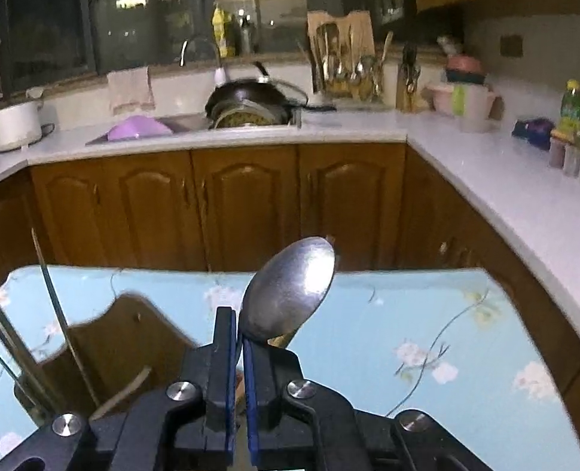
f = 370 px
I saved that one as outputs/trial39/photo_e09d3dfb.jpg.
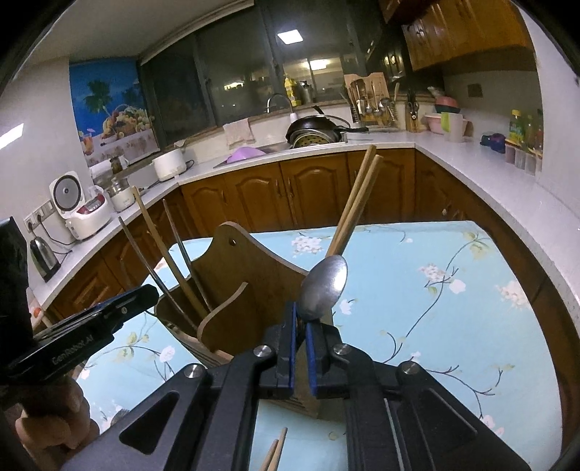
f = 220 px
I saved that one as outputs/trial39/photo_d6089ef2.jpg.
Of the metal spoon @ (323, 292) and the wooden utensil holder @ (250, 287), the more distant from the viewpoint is the wooden utensil holder.
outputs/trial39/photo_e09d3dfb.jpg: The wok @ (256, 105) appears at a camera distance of 1178 millimeters.
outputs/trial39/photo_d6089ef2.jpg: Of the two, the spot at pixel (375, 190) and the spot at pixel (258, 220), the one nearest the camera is the spot at pixel (375, 190).
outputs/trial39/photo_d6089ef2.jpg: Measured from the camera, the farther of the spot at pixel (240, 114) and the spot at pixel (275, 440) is the spot at pixel (240, 114).
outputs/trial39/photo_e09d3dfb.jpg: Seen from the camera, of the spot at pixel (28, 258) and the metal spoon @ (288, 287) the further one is the spot at pixel (28, 258).
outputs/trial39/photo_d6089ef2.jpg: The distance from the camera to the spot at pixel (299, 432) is 169 millimeters.
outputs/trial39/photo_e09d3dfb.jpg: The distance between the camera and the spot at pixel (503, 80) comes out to 1265 millimeters.
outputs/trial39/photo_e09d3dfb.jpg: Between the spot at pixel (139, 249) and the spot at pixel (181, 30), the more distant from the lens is the spot at pixel (181, 30).
